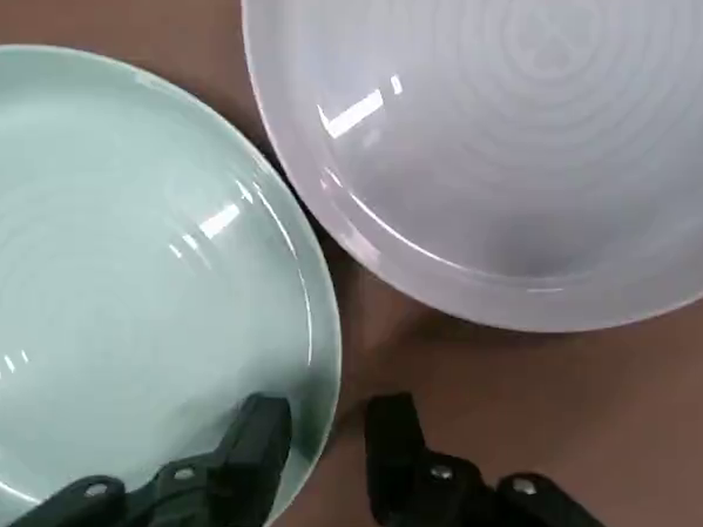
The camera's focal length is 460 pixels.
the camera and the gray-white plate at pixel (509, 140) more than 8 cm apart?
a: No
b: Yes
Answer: b
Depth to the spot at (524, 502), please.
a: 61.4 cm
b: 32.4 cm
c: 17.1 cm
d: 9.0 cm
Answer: d
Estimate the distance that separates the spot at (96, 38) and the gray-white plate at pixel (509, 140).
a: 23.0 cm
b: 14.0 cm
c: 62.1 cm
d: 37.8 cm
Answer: b
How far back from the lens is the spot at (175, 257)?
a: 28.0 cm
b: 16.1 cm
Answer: b
